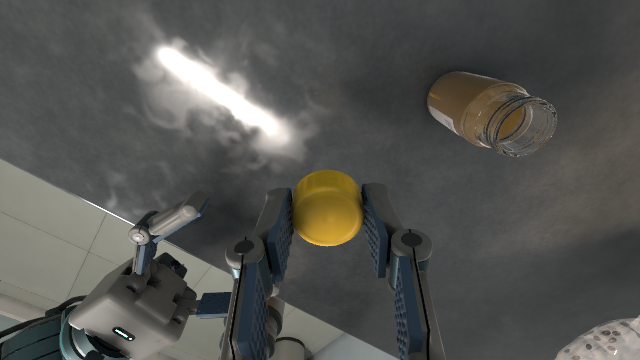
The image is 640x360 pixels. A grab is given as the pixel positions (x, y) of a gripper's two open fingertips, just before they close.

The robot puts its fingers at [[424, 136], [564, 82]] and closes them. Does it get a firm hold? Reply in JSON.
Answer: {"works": true}

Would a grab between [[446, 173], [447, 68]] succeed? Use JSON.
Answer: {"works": false, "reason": "slips"}

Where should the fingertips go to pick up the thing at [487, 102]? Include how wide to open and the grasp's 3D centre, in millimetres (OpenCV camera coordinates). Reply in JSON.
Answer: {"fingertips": [[461, 156], [525, 66]], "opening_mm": 64, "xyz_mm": [114, -43, 172]}

